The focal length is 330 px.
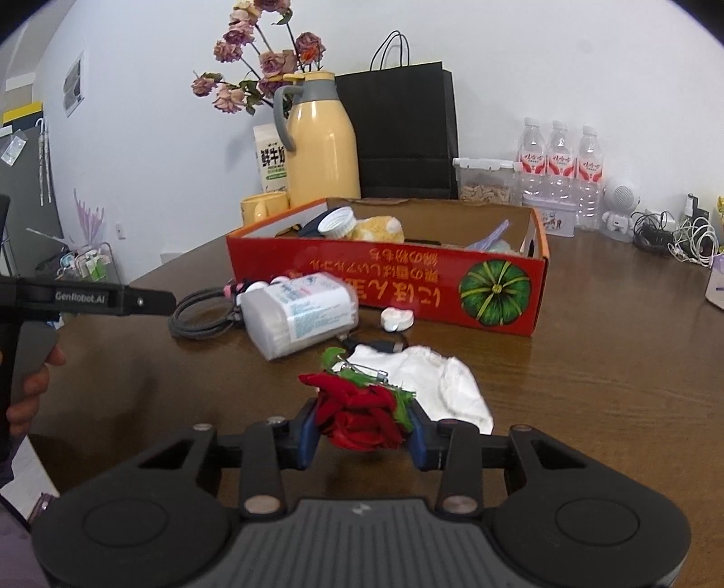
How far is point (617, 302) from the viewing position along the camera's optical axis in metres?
0.304

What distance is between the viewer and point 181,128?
3.007ft

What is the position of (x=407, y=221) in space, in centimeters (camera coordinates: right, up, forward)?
(6.7, 15.8, 48.5)

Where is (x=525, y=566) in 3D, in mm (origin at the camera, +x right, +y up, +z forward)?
(25, -37, 37)

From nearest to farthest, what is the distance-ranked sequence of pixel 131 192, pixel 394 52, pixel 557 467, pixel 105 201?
1. pixel 557 467
2. pixel 394 52
3. pixel 131 192
4. pixel 105 201

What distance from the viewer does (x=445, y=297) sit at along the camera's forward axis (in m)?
0.275

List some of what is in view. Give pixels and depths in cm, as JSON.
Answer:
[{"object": "small white cap", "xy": [397, 319], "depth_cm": 28.6}, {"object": "red artificial flower", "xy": [353, 407], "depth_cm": 12.3}, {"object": "crumpled white cloth", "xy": [430, 376], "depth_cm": 21.8}]

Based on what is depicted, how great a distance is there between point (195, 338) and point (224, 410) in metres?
0.115

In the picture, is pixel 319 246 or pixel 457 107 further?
pixel 457 107

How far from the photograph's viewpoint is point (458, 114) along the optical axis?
60.7 centimetres

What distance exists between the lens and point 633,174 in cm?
48.8

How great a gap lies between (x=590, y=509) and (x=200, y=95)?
0.954m

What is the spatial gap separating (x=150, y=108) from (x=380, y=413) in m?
1.464

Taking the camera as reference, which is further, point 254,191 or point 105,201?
point 105,201

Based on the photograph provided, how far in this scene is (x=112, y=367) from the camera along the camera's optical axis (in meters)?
0.269

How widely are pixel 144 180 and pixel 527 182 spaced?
1410 millimetres

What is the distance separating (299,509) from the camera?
0.054 m

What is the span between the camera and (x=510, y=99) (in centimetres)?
54.1
